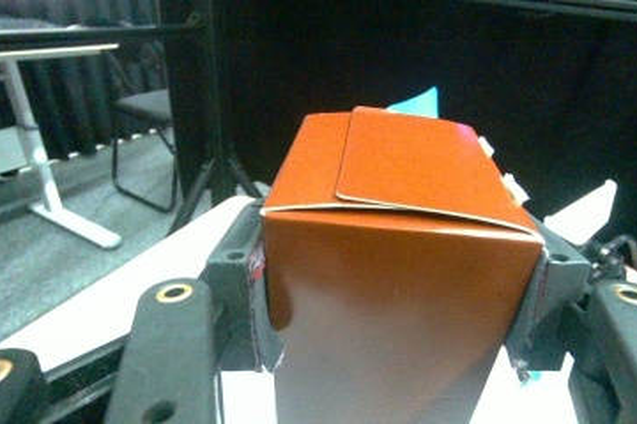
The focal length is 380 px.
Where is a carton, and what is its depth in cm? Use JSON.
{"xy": [404, 241], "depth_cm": 7.4}
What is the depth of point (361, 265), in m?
0.08
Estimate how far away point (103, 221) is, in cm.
161.1
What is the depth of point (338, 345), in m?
0.09
